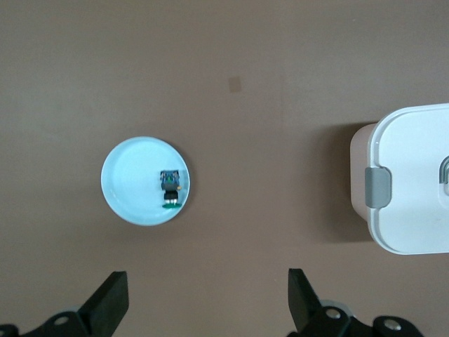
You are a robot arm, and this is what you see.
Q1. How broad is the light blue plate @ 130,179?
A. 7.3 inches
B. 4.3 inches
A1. A

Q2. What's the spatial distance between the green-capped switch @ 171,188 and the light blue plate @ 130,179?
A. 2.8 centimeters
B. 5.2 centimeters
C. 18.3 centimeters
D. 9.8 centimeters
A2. D

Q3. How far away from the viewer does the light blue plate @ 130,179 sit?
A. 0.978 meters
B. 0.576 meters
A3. B

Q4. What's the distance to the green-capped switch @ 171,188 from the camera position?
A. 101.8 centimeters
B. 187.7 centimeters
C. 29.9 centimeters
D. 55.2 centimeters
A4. D

